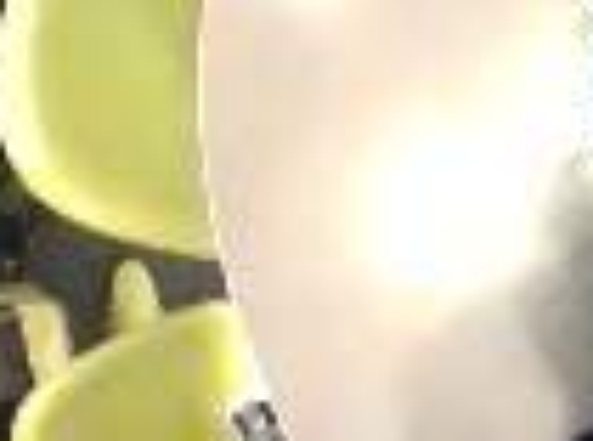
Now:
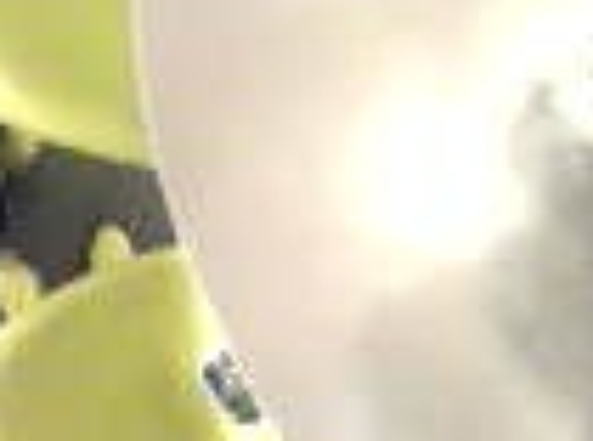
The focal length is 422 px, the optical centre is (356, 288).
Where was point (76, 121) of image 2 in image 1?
[142, 214]
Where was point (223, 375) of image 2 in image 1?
[253, 420]
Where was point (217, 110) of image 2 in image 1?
[303, 266]
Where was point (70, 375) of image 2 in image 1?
[113, 421]
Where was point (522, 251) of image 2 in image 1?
[538, 409]
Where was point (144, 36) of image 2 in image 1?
[227, 179]
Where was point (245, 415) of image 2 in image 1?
out of view
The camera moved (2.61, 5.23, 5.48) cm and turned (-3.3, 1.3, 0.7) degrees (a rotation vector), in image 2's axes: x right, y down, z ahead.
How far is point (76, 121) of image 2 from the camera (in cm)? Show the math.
Match in image 1: (142, 214)
Lens distortion: too large to triangulate
Depth by eye ~ 29.6 cm
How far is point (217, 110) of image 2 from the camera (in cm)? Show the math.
Match in image 1: (303, 266)
Lens distortion: too large to triangulate
Depth by eye ~ 16.9 cm
